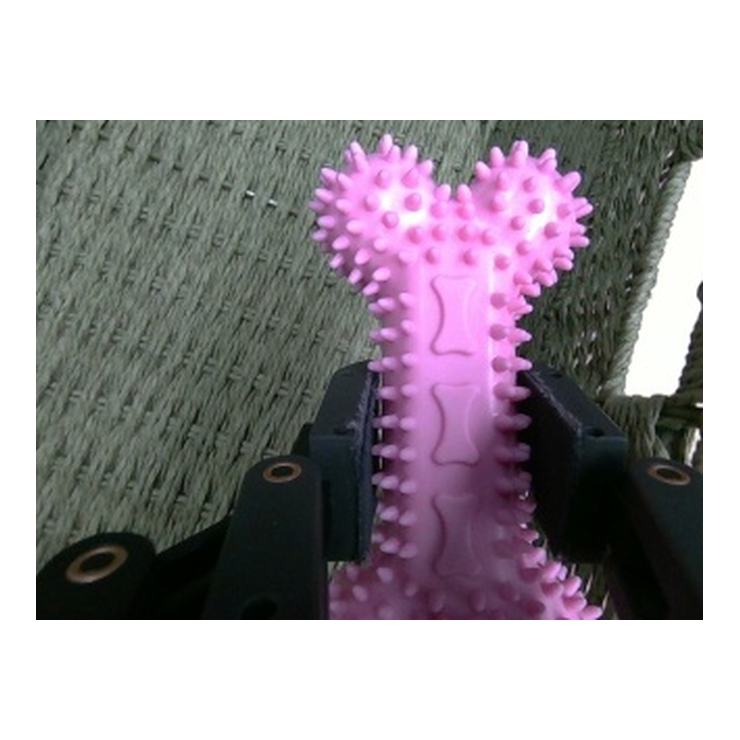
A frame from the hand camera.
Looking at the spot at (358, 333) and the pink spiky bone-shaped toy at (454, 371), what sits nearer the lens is the pink spiky bone-shaped toy at (454, 371).
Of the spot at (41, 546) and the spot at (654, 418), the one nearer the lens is the spot at (654, 418).
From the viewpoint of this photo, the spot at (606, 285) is 158mm away.
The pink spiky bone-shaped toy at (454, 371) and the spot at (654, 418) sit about 67mm from each other.
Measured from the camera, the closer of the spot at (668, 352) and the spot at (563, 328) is the spot at (563, 328).
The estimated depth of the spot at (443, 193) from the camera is 77mm.
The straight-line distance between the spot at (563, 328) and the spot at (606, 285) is 27mm.
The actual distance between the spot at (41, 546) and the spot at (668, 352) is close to 291mm.
